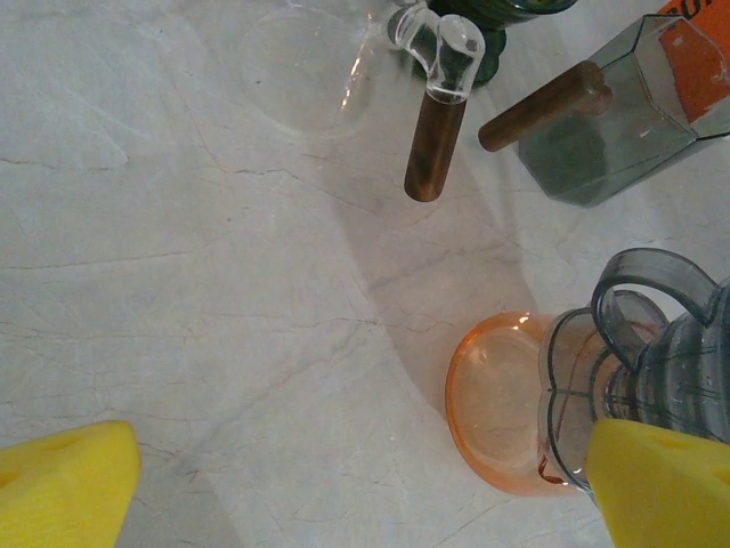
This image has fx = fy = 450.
how far is the brown handle near (434, 150) from the dripper near (662, 355) in real life
0.134 metres.
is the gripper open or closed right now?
it's open, with a wide gap between the fingers.
Any idea how wide the brown handle near (434, 150) is?
0.022 metres.
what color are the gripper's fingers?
bright yellow
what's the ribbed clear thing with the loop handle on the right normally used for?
it looks like a coffee dripper, which is used for making pour-over coffee.
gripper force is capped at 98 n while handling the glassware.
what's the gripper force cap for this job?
98 n
